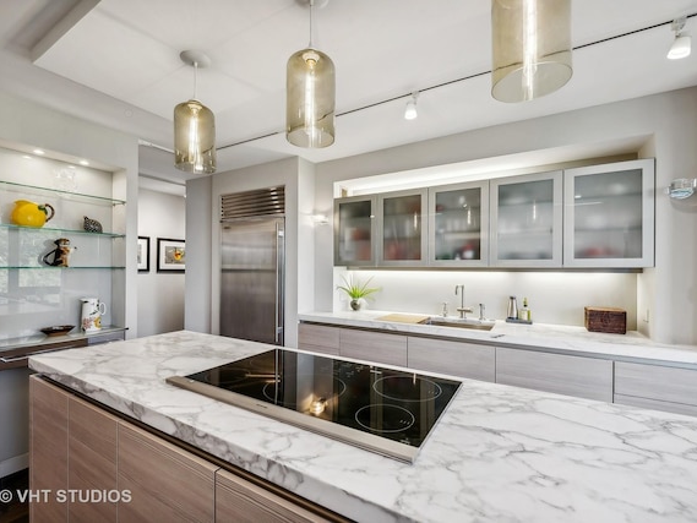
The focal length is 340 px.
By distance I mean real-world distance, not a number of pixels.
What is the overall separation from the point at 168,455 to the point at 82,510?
71 cm

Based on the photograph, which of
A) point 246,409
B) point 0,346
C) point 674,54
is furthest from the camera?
point 0,346

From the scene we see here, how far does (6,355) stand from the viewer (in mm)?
2209

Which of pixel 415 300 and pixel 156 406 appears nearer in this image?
pixel 156 406

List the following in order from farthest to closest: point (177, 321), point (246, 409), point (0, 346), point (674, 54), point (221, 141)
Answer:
point (177, 321) → point (221, 141) → point (0, 346) → point (674, 54) → point (246, 409)

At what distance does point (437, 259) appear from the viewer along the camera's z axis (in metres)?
2.97

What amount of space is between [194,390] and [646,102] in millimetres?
3074

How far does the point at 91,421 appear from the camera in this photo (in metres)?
1.32

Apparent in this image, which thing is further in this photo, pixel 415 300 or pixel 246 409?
pixel 415 300

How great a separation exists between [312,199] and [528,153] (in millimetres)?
2049

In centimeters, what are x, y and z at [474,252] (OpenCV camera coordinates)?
(105, -7, 282)

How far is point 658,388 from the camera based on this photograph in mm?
1932

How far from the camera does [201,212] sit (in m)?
4.18

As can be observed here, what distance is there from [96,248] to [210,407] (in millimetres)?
2462

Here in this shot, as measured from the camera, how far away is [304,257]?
3472 mm

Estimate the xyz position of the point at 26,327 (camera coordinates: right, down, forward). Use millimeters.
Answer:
(-2310, 474, 2440)

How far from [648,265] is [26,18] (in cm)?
366

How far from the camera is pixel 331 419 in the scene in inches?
38.3

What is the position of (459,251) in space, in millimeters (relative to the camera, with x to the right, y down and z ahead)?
(949, -83, 2889)

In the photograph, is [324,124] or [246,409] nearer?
[246,409]

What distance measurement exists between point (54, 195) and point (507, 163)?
3.60 m

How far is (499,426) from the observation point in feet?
3.10

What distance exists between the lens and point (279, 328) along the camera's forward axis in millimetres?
3425
